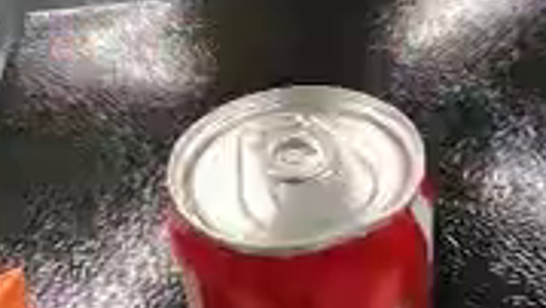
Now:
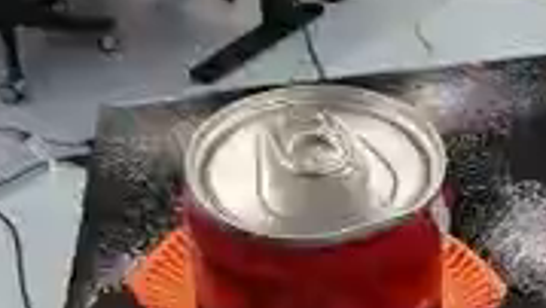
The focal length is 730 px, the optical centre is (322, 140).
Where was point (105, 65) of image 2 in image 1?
[80, 9]
